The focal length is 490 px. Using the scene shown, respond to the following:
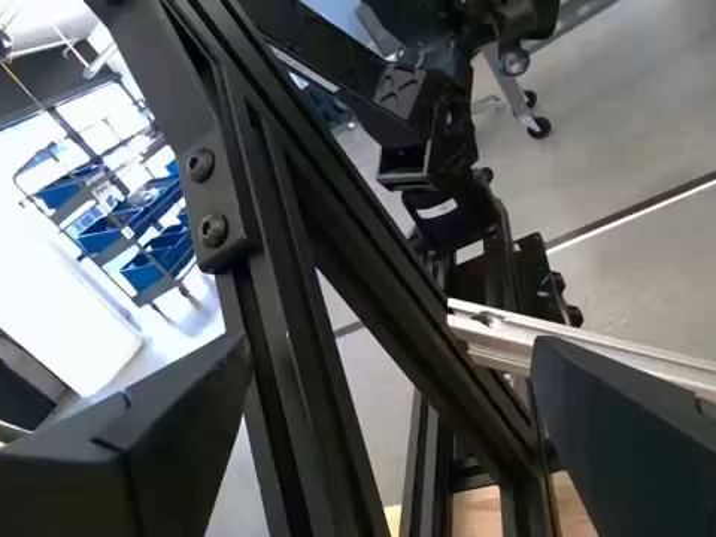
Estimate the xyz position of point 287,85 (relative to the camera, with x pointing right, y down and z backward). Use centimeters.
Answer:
(-2.3, -6.0, -16.0)

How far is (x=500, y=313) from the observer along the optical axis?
219 millimetres

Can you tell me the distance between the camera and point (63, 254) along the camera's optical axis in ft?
12.767

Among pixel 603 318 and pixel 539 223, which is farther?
pixel 539 223

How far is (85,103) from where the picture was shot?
4.373m

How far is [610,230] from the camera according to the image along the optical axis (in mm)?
1770

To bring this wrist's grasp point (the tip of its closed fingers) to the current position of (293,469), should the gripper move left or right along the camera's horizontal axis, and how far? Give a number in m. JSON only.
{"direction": "left", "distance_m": 0.022}

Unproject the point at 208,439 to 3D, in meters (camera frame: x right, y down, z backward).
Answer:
(-0.026, 0.030, -0.083)

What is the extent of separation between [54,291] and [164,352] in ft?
3.233

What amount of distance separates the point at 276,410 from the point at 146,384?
0.040 metres

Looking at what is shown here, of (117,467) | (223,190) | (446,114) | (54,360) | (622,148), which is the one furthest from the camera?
(54,360)

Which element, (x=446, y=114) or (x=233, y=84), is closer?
(x=233, y=84)

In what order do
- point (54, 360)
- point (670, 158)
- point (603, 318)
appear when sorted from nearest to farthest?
point (603, 318)
point (670, 158)
point (54, 360)

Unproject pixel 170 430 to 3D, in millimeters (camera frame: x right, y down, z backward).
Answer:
(-27, 23, -69)

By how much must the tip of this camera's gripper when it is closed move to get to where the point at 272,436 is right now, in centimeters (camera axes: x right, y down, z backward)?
(-2.8, 1.9, 0.0)

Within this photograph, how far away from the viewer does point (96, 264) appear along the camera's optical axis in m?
4.030

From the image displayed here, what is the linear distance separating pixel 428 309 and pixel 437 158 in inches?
8.63

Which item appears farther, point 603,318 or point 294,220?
point 603,318

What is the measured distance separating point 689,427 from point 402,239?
13.8 centimetres

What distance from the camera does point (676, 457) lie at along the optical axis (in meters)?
0.067

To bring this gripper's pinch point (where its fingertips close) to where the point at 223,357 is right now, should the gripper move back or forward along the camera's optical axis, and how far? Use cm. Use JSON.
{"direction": "back", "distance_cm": 1.9}

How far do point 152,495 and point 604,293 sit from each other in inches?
67.04

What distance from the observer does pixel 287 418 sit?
108 millimetres

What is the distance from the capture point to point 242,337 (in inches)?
4.08

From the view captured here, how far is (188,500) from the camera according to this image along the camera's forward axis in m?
0.077

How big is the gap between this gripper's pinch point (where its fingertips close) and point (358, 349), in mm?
1949

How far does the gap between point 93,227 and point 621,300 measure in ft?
12.828
